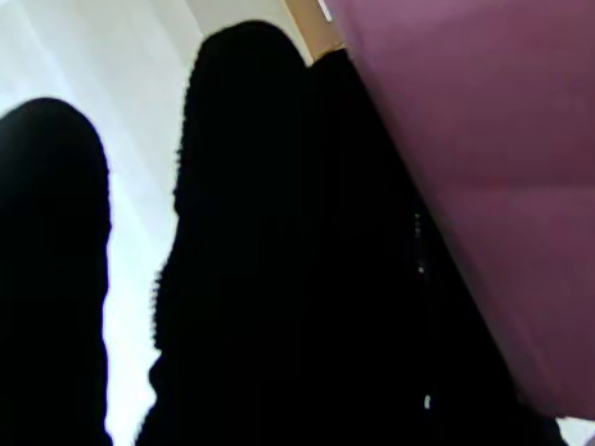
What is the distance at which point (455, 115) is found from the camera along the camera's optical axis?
3.56 inches

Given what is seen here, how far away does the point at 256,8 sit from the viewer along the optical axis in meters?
0.458

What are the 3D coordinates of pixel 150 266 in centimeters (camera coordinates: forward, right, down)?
(42.4, -8.3, 2.4)

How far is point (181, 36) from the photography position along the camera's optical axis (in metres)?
0.438

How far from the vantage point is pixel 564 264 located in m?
0.094

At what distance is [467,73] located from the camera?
0.086 meters

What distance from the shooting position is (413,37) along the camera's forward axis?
0.287 ft

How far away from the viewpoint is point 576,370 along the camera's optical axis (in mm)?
102

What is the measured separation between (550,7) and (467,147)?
0.89 inches

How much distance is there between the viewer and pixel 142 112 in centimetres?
42.5

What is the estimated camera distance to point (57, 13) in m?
0.408

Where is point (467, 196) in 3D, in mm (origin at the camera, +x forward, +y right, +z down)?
(96, 24, -4)

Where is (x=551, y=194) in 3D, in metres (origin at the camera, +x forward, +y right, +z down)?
(0.090, 0.034, -0.004)
